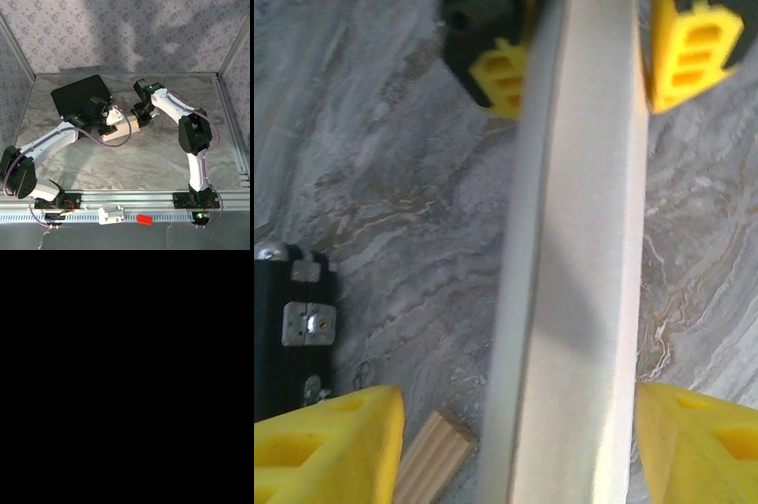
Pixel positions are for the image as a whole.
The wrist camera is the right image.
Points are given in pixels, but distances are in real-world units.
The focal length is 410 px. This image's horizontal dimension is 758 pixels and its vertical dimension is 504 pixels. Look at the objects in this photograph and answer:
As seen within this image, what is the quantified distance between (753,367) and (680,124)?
13.8 centimetres

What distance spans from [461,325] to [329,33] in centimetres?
29.2

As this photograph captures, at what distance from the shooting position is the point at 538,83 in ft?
0.34

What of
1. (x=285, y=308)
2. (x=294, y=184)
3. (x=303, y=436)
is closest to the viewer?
(x=303, y=436)

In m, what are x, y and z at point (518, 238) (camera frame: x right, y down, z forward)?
(0.003, -0.003, 0.094)

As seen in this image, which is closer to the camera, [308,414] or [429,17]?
[308,414]

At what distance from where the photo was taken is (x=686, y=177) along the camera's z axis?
0.23 meters

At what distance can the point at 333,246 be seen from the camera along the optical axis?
316mm

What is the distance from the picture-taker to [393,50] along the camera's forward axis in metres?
0.33

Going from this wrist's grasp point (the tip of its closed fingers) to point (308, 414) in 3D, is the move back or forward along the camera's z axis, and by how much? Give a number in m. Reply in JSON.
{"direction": "back", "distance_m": 0.017}

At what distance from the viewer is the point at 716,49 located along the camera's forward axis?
121 millimetres

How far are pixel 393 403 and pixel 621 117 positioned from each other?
83mm

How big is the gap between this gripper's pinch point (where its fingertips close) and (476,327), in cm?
16.8

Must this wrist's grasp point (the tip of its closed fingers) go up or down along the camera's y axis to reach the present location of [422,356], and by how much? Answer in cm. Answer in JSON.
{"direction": "down", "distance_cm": 3.3}

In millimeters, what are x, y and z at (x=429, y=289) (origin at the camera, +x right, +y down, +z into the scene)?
(-52, 25, 277)

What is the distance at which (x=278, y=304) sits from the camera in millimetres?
249

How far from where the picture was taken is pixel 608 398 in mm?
83

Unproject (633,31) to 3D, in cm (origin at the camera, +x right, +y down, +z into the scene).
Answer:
(3.2, -5.5, 10.2)

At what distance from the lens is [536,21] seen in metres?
0.11

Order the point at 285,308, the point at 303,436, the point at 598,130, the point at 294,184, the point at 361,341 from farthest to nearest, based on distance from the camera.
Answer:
the point at 294,184 > the point at 361,341 > the point at 285,308 > the point at 598,130 > the point at 303,436

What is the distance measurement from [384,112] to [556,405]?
29.8 centimetres

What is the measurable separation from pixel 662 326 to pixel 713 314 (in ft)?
0.09

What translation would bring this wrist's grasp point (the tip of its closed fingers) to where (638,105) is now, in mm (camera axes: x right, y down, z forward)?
(31, -73, 12)

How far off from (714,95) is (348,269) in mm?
267

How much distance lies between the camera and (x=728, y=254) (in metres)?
0.21

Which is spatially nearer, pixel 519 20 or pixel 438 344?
pixel 519 20
